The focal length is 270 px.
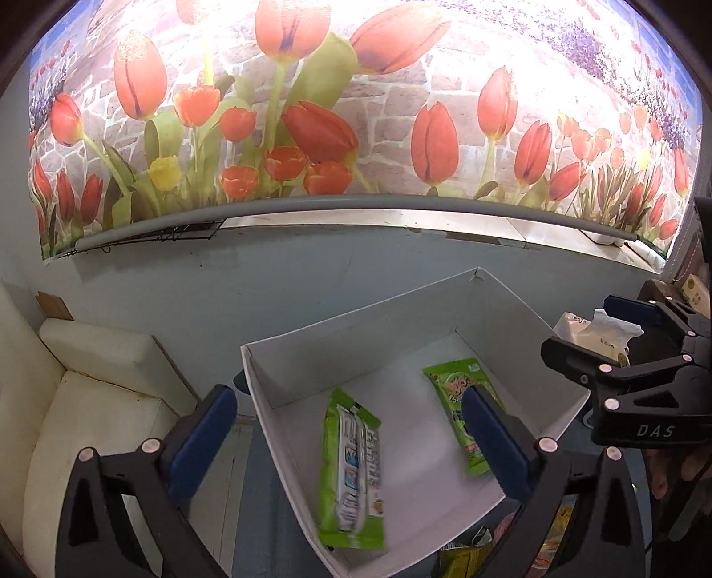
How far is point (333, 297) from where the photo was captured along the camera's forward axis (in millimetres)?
448

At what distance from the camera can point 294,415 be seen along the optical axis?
0.289m

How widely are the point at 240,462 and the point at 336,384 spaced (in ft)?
2.373

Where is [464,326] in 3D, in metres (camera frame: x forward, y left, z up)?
(0.367, -0.160, -0.027)

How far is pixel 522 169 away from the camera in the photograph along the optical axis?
0.280 m

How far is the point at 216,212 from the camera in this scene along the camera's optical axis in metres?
0.293

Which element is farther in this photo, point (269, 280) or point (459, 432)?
point (269, 280)

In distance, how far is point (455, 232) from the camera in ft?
1.201

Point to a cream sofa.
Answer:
[89, 400]

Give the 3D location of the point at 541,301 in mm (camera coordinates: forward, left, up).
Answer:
(434, -363, 12)

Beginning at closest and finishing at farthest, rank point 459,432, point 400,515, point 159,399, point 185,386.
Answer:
point 400,515 < point 459,432 < point 159,399 < point 185,386

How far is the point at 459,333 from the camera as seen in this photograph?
378 millimetres

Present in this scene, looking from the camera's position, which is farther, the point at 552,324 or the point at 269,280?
the point at 552,324

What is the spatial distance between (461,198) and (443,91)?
14.1 centimetres

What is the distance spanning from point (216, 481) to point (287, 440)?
2.394 feet

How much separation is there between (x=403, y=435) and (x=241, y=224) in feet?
1.162

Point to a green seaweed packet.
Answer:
(459, 396)

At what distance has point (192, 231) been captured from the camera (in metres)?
0.363

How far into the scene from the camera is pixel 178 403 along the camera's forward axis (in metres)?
0.644

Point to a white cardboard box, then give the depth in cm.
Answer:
[356,351], 29.2 cm
